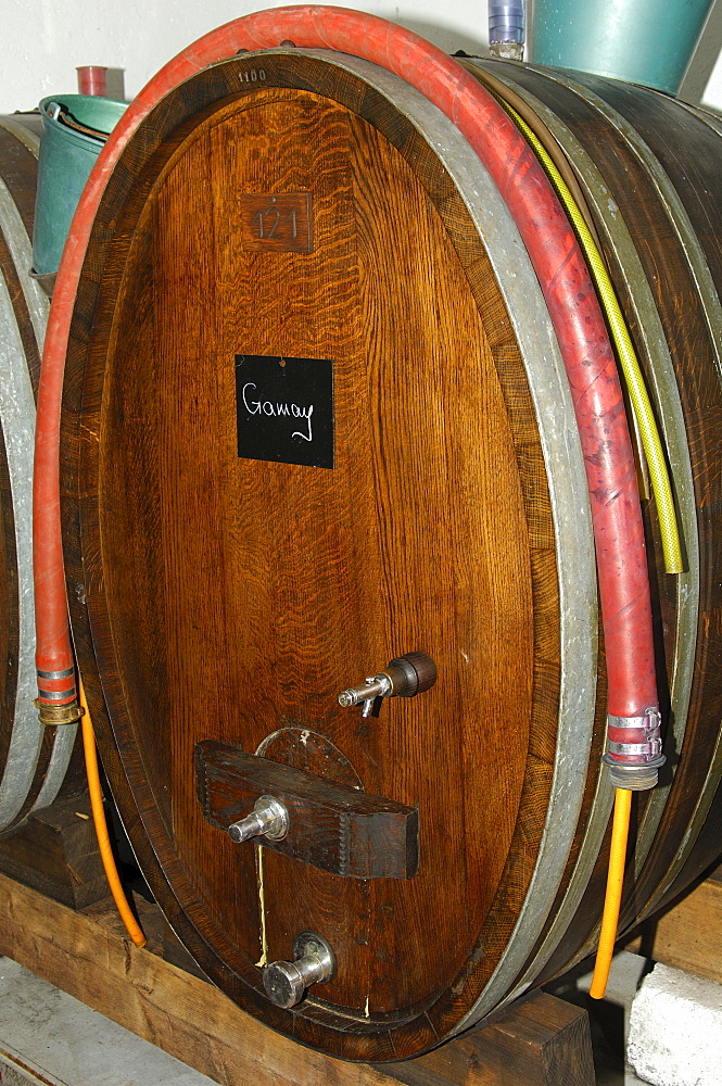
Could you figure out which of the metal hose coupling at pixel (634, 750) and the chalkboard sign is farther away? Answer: chalkboard sign
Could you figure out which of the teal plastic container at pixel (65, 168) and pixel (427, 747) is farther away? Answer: teal plastic container at pixel (65, 168)
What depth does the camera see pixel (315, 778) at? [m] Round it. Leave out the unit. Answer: 2.6
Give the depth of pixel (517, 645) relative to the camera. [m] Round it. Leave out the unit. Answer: 2.3
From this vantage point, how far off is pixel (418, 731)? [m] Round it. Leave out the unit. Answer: 2.5
